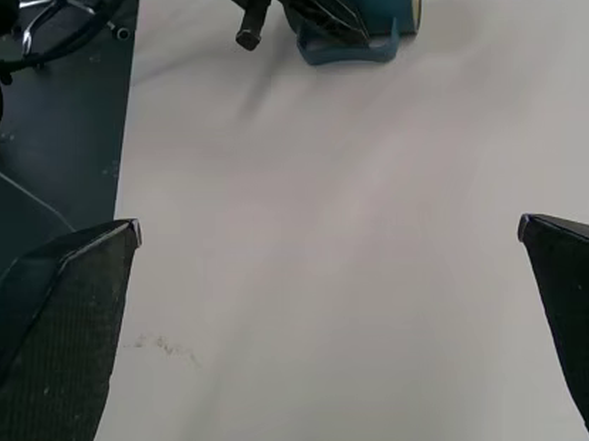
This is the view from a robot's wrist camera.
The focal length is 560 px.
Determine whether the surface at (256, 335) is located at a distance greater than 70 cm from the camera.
nope
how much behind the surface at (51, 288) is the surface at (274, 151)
Close to 29.8 cm.
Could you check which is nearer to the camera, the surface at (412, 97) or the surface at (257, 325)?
Going with the surface at (257, 325).
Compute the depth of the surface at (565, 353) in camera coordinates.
It's 8.9 cm away.
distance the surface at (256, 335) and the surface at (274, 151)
13.6 cm or so.
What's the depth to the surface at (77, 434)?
Somewhere near 7.6 cm.
